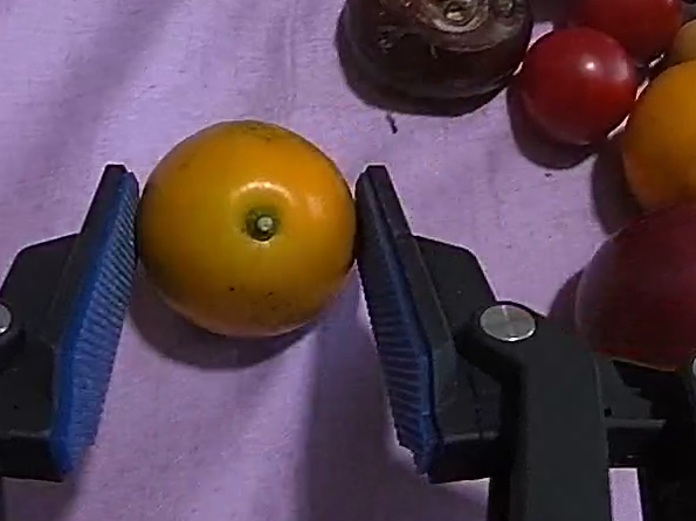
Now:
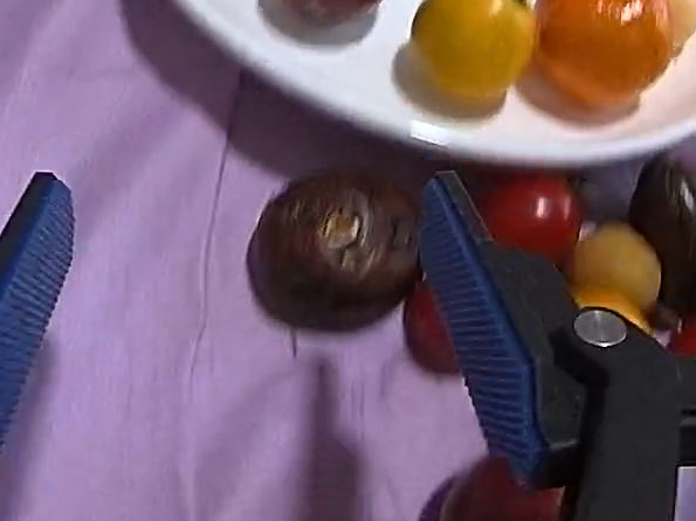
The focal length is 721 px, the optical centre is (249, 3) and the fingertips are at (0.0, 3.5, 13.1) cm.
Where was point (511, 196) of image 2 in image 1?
out of view
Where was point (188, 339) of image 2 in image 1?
[275, 118]
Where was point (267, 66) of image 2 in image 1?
out of view
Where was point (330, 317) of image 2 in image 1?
[432, 83]
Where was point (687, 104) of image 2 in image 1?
out of view
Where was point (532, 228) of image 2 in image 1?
[636, 2]
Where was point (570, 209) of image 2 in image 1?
out of view
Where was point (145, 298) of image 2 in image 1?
[225, 78]
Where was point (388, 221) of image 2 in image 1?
out of view
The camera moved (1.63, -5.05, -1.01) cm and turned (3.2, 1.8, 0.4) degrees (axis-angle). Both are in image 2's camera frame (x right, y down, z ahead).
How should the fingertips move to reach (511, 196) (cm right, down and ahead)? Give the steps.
Match in image 1: out of view, so can't triangulate
Depth by eye ~ 17.5 cm
Right of the camera ~ 6.9 cm
Down from the camera ~ 5.1 cm
Offset = (right, down, depth) - fingertips = (6.9, 5.1, 17.5) - (0.0, 3.5, 13.1) = (6.9, 1.6, 4.4) cm
If I closed now, would that point be between the fingertips? no
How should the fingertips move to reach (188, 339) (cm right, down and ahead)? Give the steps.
Match in image 1: (275, 118)
Lens distortion: too large to triangulate
Depth by eye ~ 16.7 cm
Right of the camera ~ -1.5 cm
Down from the camera ~ 8.5 cm
Offset = (right, down, depth) - fingertips = (-1.5, 8.5, 16.7) - (0.0, 3.5, 13.1) = (-1.5, 5.0, 3.6) cm
If I closed now, would that point be between the fingertips? no
